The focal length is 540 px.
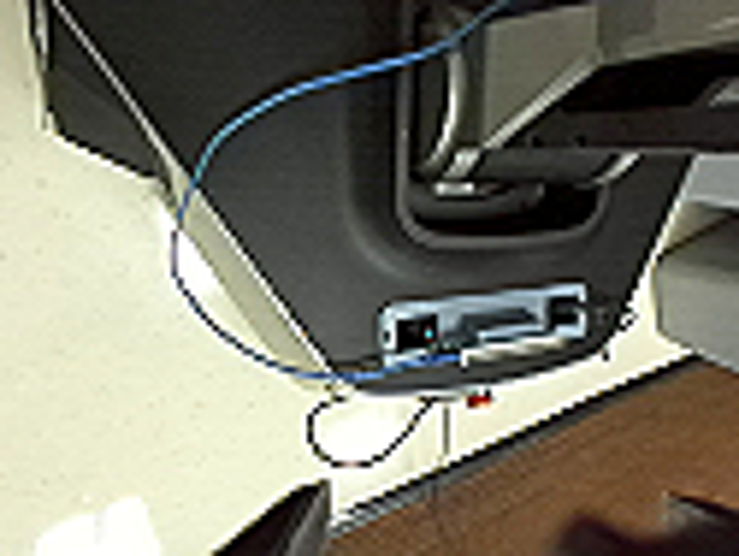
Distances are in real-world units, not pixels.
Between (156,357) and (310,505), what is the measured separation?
2.246 feet

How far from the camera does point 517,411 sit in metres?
1.029

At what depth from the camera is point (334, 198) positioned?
1.361ft

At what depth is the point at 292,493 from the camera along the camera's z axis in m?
0.124

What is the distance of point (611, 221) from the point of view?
0.535 meters

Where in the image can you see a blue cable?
[203, 150]

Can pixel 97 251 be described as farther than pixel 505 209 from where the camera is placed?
Yes

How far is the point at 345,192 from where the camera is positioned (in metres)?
0.417

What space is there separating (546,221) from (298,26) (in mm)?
274

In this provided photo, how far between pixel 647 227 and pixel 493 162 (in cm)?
26.5

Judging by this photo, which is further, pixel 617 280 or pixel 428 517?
pixel 428 517

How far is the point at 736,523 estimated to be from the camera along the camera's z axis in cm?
9.5

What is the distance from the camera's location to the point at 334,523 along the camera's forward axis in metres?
0.941

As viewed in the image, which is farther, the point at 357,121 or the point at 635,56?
the point at 357,121

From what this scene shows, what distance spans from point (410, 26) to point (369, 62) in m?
0.044

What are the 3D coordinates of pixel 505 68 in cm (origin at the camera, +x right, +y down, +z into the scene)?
(8.6, -13.3, 33.3)

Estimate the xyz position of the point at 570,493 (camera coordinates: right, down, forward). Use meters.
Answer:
(0.425, 0.457, 1.105)

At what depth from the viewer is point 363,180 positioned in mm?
417
